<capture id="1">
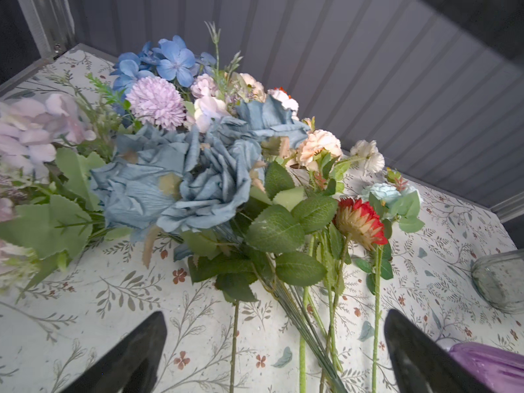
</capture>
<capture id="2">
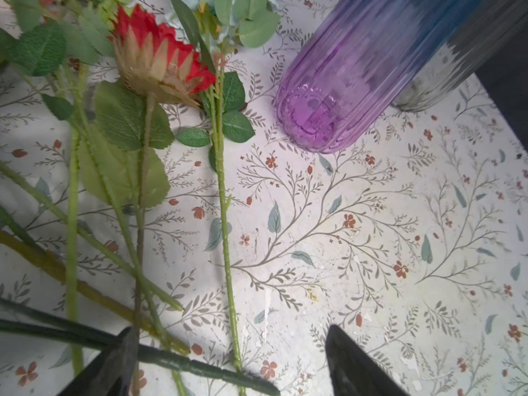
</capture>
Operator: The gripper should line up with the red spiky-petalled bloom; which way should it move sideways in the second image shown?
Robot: left
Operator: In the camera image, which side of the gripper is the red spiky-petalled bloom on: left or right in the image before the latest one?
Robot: right
